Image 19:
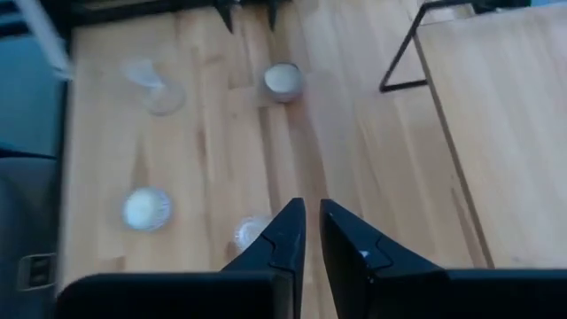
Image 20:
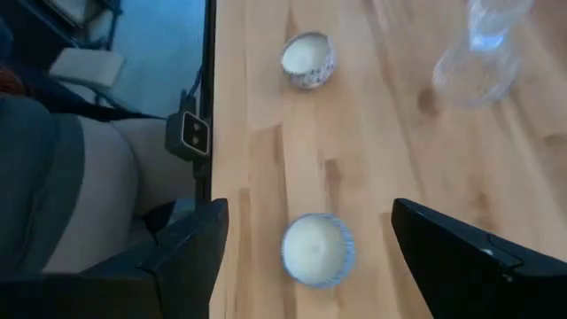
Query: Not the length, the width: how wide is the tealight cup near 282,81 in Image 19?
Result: 2.4 in
